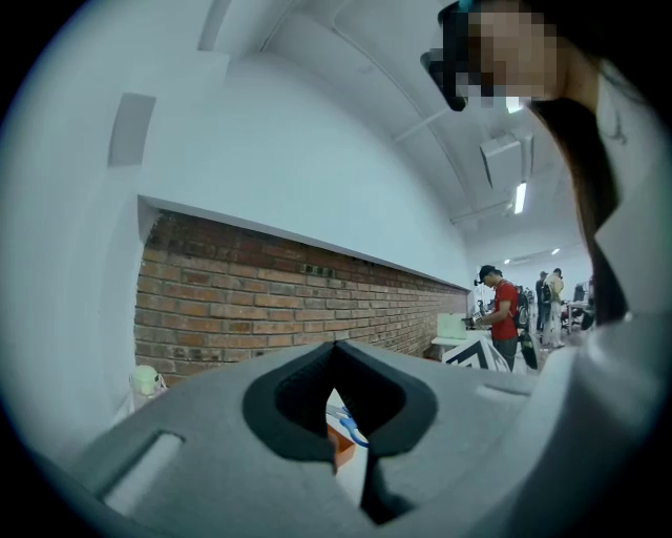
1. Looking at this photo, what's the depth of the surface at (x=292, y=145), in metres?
about 0.694 metres
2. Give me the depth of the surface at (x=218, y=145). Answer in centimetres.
about 45.8 centimetres
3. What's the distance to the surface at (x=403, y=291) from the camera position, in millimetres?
about 1404 millimetres
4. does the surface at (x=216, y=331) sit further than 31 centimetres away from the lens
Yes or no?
yes
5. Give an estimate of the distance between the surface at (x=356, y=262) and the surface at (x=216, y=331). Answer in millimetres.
about 864 millimetres
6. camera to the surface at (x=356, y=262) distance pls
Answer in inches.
about 41.7 inches
